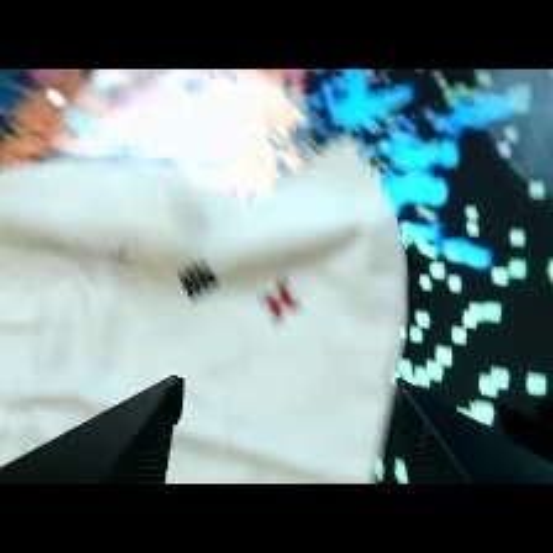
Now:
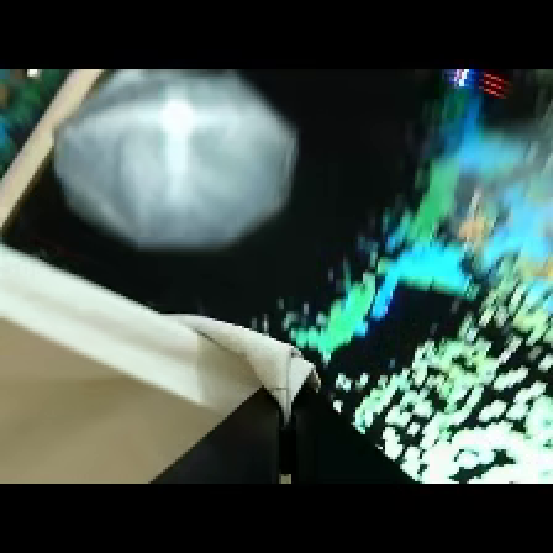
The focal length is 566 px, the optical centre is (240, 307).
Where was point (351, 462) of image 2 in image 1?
on the gripper
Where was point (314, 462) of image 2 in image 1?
on the gripper
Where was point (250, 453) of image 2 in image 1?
on the gripper
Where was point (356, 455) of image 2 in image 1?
on the gripper
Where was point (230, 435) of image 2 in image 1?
on the gripper
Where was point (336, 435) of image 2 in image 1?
on the gripper
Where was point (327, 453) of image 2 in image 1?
on the gripper
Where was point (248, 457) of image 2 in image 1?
on the gripper
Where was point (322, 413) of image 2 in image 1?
on the gripper
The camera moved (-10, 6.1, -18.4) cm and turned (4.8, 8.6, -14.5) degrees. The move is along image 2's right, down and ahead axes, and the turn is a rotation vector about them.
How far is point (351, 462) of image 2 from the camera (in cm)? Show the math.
Same point in image 1: it moves with the camera, so can't triangulate
Depth ~ 11.0 cm
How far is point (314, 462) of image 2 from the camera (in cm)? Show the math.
Same point in image 1: it moves with the camera, so can't triangulate
Depth ~ 11.5 cm
